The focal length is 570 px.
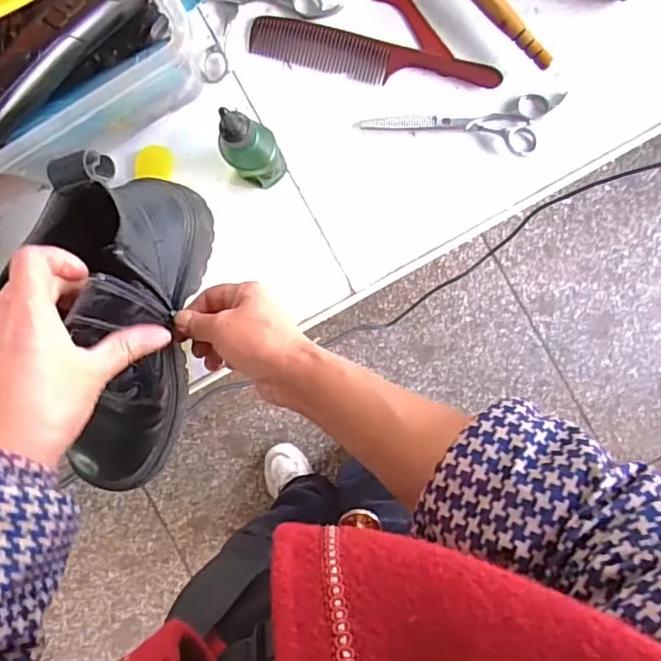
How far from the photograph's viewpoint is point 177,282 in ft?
1.43

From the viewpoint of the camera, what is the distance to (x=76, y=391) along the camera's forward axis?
311mm

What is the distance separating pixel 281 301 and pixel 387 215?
0.378ft

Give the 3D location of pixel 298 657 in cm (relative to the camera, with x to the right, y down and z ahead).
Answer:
(-0.9, 9.4, 16.4)

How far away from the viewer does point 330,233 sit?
48.0cm

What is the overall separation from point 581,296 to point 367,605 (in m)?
1.20

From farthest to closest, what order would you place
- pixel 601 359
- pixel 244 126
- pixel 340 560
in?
pixel 601 359 → pixel 244 126 → pixel 340 560

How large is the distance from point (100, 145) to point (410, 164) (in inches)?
9.95

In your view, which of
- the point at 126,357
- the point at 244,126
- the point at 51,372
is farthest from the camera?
the point at 244,126

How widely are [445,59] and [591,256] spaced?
0.91 metres

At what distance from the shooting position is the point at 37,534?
0.28 metres

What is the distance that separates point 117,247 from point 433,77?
0.30 meters

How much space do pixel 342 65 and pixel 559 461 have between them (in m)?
0.37

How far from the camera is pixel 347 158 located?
0.48 metres

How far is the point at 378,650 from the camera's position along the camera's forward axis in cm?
16.2

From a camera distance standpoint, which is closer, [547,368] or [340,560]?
[340,560]

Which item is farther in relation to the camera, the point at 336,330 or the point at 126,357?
the point at 336,330

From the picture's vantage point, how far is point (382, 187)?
48.1cm

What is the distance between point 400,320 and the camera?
1.24 meters

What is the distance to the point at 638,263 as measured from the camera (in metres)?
1.24

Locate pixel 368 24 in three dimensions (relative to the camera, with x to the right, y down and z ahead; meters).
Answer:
(0.031, -0.253, 0.472)

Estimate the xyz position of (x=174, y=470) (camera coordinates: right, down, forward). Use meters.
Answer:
(-0.346, 0.310, 1.264)

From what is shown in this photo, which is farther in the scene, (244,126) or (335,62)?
(335,62)
